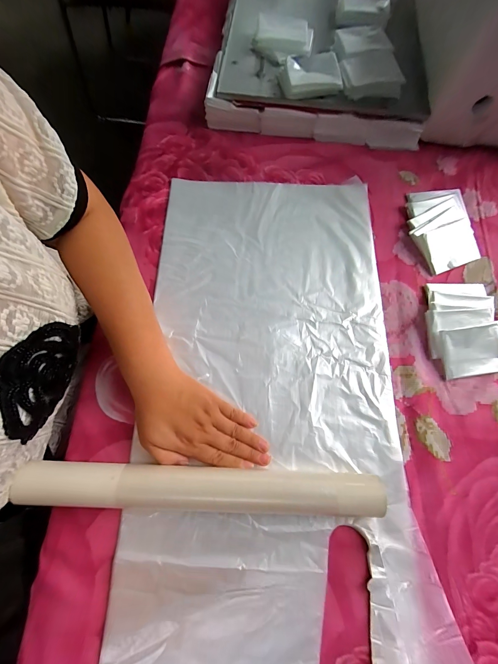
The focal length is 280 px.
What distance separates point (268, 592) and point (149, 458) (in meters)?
0.177

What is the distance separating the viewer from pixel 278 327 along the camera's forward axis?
14.42 inches

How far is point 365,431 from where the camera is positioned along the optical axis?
1.095ft

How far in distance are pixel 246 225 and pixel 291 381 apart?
23.2cm

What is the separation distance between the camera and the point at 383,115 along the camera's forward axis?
0.422 meters

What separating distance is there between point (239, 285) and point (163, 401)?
0.178 meters

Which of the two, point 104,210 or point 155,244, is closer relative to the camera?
point 104,210

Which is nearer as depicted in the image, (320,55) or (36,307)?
(36,307)

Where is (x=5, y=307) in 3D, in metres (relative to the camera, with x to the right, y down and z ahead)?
(-0.175, -0.017, 0.204)

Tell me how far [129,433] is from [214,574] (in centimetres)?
16.5

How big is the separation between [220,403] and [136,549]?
0.531 feet

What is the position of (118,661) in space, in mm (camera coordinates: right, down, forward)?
(-118, 299, 257)

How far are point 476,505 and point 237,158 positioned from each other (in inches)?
21.68

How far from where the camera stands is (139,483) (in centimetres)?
27.7

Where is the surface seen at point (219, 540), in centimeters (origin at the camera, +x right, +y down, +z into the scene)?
(-3.0, 21.1, 28.7)

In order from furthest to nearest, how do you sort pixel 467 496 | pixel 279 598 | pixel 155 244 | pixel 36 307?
pixel 155 244, pixel 467 496, pixel 279 598, pixel 36 307

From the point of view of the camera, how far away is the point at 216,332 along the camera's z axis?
0.362m

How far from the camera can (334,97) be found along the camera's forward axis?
0.433 metres

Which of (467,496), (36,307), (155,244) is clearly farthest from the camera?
(155,244)

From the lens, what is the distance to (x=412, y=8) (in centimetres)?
53.8

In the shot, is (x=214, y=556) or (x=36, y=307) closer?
(x=36, y=307)

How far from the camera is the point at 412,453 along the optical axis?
329 mm

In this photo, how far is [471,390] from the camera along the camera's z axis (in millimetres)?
353
